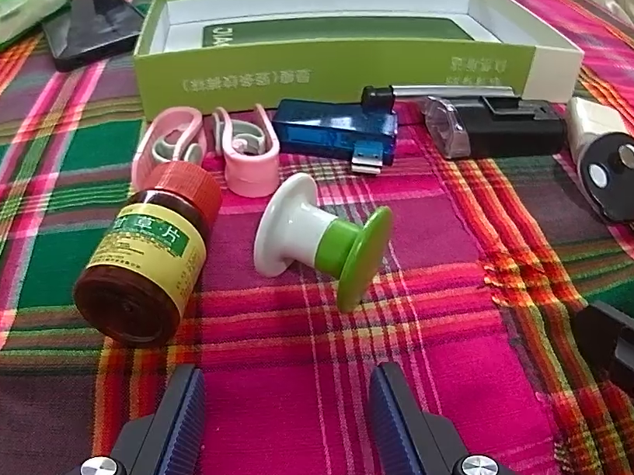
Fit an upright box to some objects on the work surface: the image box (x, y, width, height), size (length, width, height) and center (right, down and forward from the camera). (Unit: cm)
1. brown medicine bottle: [74, 161, 147, 185]; [5.6, 2.9, 3.1]; [-4.4, 0.6, 13.8] cm

